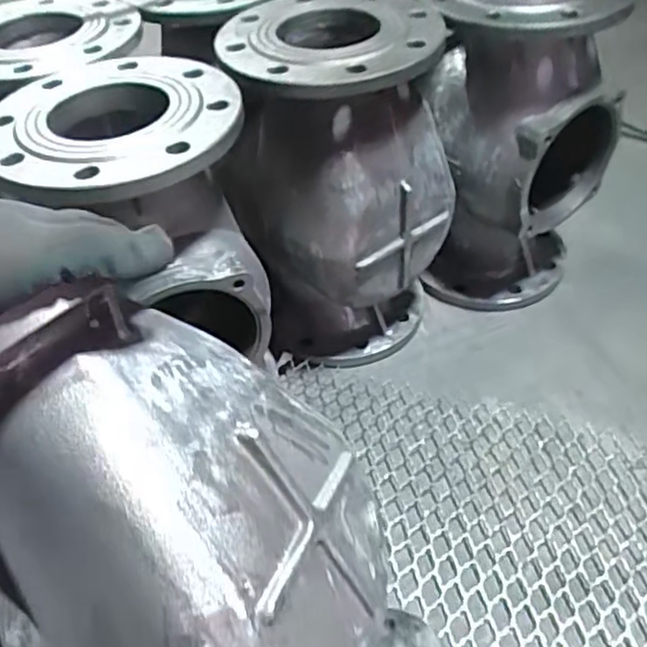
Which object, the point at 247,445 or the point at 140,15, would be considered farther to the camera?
the point at 140,15

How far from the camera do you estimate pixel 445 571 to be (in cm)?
63.7

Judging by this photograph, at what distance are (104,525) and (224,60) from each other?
438 mm

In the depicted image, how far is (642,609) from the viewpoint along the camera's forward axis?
0.60 m

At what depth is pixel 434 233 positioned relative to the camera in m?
0.74

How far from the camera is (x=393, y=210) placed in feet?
2.21

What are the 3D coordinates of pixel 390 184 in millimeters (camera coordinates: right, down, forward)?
(65, -135, 653)

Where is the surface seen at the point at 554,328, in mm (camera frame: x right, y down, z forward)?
(288, 6, 850)

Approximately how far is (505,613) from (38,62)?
0.67 metres

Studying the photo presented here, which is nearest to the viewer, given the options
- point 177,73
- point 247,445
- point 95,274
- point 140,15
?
point 95,274

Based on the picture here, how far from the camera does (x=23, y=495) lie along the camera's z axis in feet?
1.13

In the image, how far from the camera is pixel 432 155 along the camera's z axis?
2.233 feet

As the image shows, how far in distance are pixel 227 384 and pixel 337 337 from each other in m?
0.44

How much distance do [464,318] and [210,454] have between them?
57.5 centimetres

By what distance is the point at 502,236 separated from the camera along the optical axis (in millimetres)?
862

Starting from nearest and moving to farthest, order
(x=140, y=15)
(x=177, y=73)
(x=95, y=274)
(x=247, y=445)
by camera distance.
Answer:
(x=95, y=274) < (x=247, y=445) < (x=177, y=73) < (x=140, y=15)

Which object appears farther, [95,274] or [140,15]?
[140,15]

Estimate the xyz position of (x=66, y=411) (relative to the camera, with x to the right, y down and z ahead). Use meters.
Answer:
(-0.131, 0.045, 0.332)

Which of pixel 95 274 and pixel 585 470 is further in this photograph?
pixel 585 470

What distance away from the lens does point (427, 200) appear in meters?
0.71

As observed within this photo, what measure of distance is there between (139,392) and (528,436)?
1.641ft

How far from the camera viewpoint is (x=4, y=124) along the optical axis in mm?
536

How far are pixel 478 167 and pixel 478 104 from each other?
70mm
